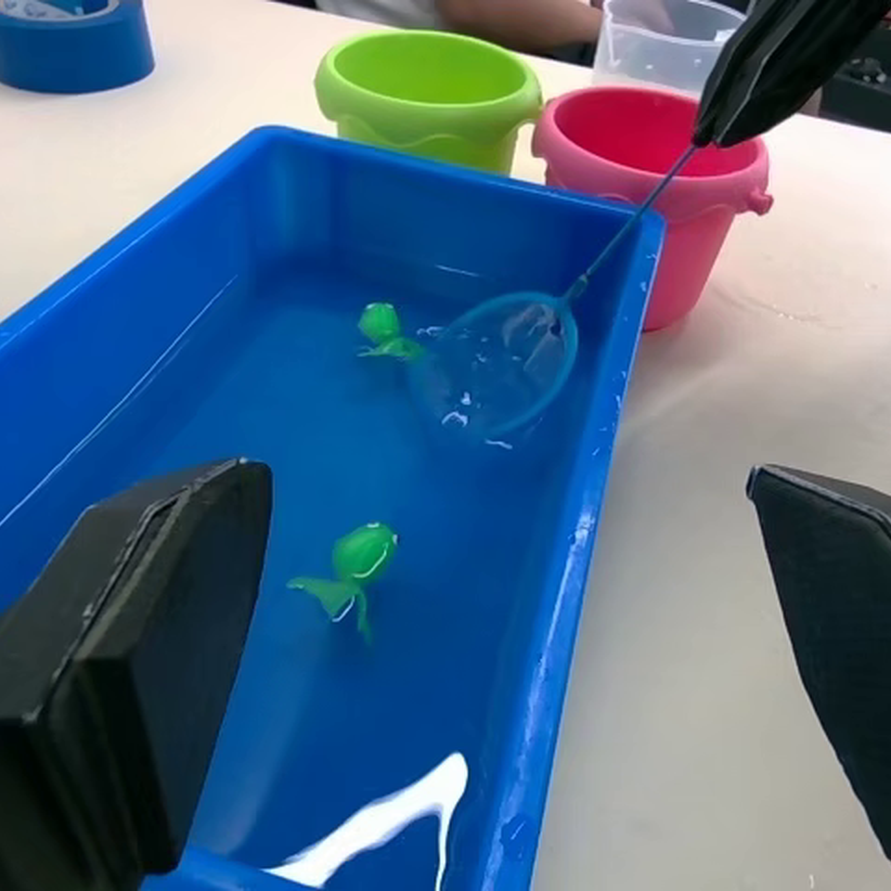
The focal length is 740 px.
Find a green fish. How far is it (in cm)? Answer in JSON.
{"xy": [364, 555], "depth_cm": 22.6}
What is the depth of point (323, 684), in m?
0.203
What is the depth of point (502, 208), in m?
0.310
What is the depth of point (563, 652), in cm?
14.9
